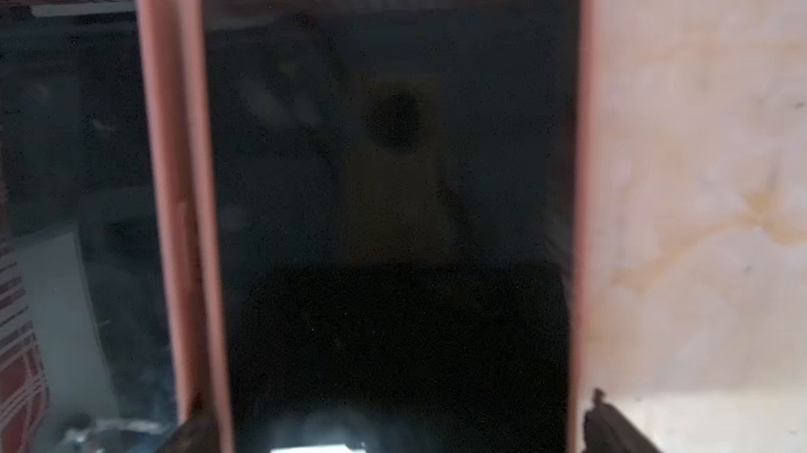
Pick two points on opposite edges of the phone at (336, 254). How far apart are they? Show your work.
True size ≈ 7.3 cm
Endpoints: (205, 254), (570, 254)
Apparent size = 570 − 205 = 365 px
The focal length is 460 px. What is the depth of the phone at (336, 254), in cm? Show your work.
Depth = focal length × true size ÷ apparent size = 460 × 7.3 ÷ 365 = 9.2 cm
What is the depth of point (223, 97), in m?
0.087
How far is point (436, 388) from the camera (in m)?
0.095
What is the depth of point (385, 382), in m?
0.095
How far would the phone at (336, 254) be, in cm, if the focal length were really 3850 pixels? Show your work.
Depth = focal length × true size ÷ apparent size = 3850 × 7.3 ÷ 365 = 77.0 cm
